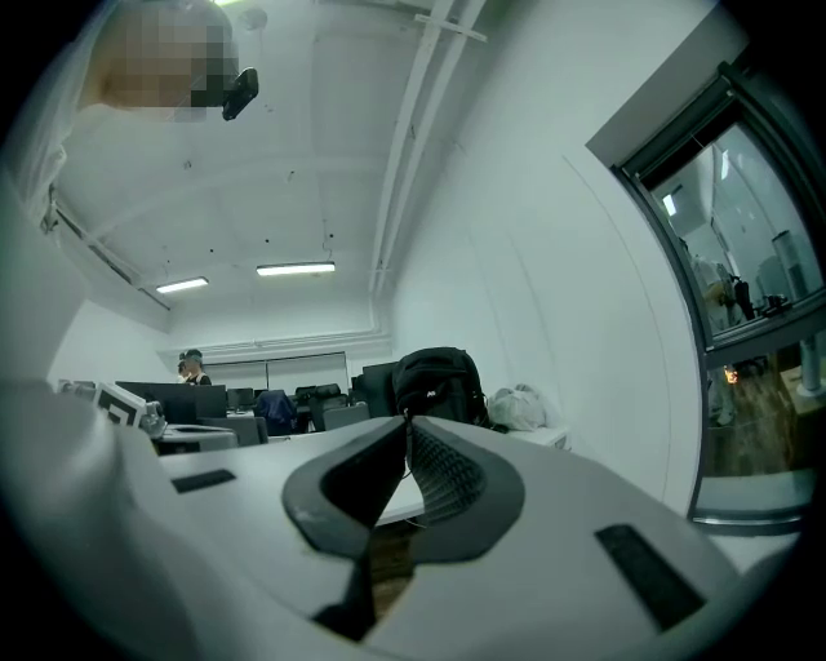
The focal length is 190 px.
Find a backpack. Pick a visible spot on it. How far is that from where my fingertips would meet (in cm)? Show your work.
Where the fingertips would meet: at (401, 417), depth ≈ 10.7 cm
Backpack: at (434, 382), depth ≈ 63.5 cm
Ahead = object depth - fingertip depth = 63.5 - 10.7 = 52.8 cm
Right of the fingertips ≈ 7.7 cm
Down from the fingertips ≈ 13.6 cm
Straight-line distance = √(ahead² + right² + down²) = √(52.8² + 7.7² + 13.6²) = 55.1 cm
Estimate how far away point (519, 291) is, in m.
0.963
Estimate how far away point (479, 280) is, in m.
1.275
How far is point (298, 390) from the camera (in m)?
2.508
